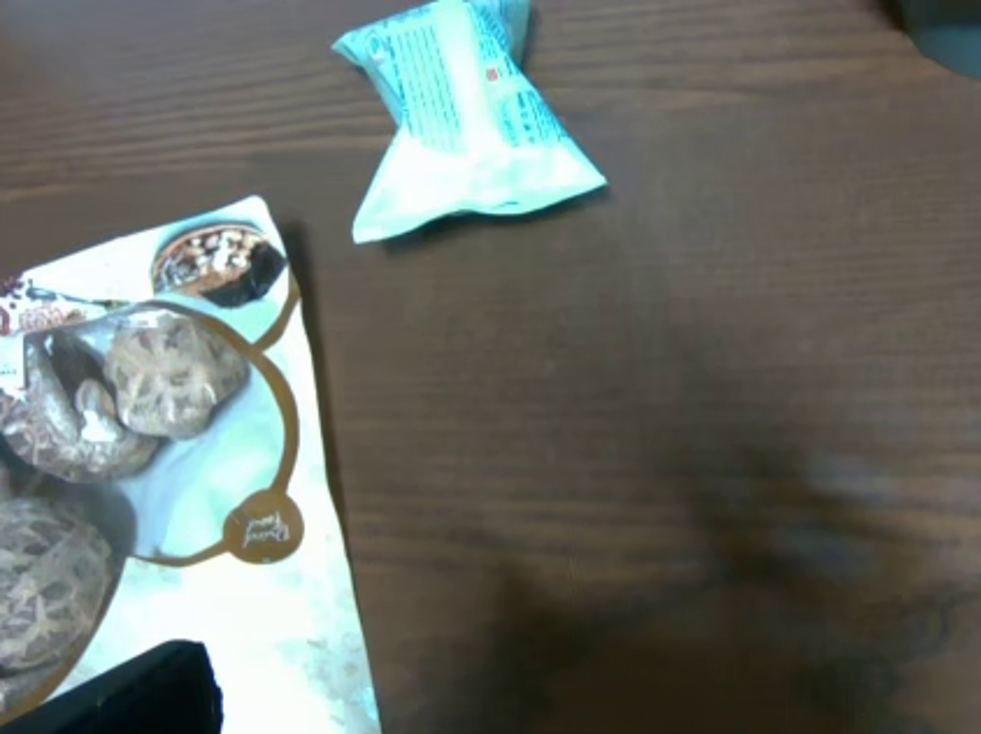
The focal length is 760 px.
range to the mushroom snack pack seen at x=73, y=405 from gripper tips (cm) = 20
